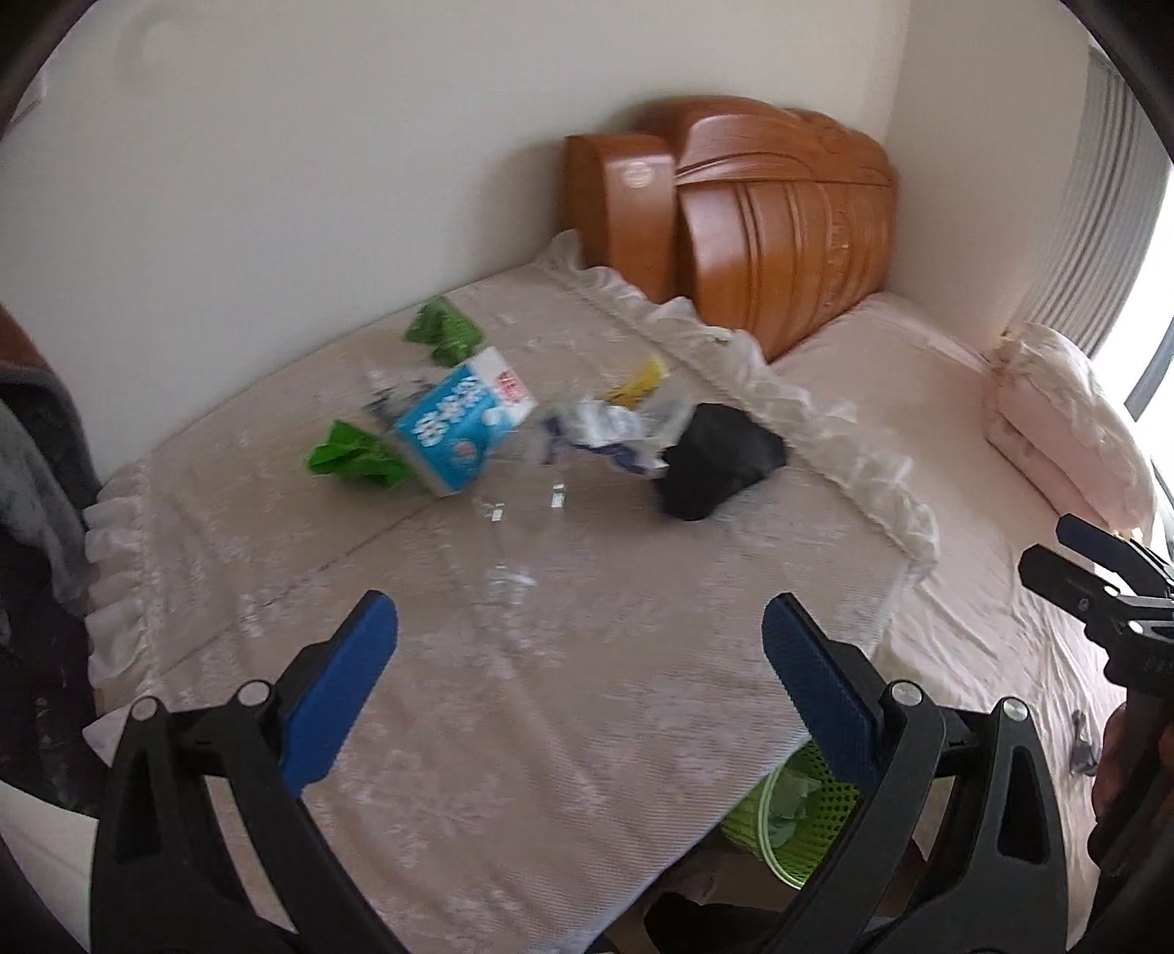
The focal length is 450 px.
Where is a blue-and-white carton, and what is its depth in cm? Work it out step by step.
Location: (470, 412)
Endpoints: (435, 388), (491, 451)
Apparent span = sqrt((491 - 435)^2 + (451 - 388)^2) = 84 px
Real span ≈ 6.2 cm
Distance = focal length * real span / apparent span = 450 * 6.2 / 84 = 33.2 cm
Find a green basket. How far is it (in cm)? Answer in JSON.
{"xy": [829, 806], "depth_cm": 54.0}
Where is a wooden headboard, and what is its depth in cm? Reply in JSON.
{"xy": [743, 207], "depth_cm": 62.9}
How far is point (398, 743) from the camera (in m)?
0.223
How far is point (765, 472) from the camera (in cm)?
32.8
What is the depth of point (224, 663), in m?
0.235
